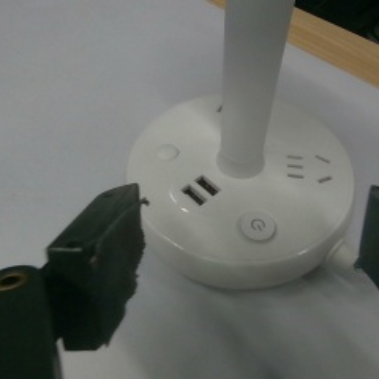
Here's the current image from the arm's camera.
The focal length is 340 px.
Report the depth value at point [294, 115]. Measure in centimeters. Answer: 19.5 centimeters
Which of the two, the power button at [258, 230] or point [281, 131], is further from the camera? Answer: point [281, 131]
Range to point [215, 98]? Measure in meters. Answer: 0.206 meters
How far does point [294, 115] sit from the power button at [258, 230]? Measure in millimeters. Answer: 82 millimeters
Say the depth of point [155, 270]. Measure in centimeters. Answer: 17.2 centimeters
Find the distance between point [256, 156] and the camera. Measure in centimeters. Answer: 15.9 centimeters
